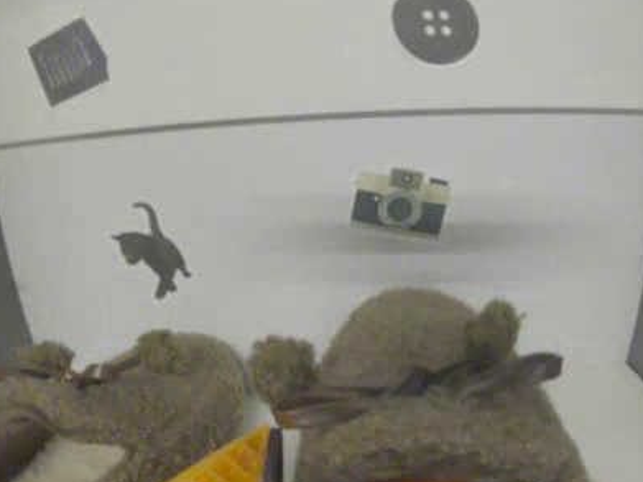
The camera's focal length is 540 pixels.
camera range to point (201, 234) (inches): 10
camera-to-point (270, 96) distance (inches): 9
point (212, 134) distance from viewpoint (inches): 9
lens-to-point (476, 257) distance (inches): 9
